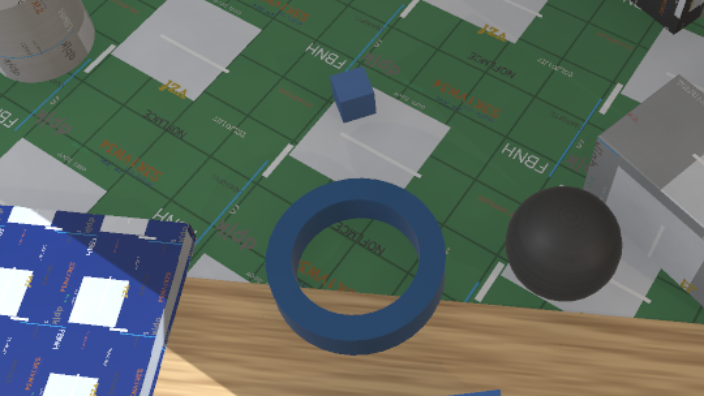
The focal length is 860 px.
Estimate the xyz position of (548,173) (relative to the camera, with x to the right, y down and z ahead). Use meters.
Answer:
(0.129, -0.016, 0.559)

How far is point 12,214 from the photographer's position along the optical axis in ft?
1.809

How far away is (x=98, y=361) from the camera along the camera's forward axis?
497 millimetres

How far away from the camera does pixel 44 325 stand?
51.1cm

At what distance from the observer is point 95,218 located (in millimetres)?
545

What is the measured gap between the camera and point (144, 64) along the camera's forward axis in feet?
2.080

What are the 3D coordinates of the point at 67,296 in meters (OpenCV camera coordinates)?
(-0.166, 0.057, 0.519)

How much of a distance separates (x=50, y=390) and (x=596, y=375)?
306mm

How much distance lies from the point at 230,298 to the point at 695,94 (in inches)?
11.97

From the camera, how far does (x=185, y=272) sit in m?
0.542

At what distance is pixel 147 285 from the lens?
20.40 inches

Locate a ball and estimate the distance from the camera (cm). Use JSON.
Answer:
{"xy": [563, 244], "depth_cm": 46.1}

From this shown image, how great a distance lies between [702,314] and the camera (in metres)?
0.502

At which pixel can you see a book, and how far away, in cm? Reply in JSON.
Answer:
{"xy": [17, 314], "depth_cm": 51.6}
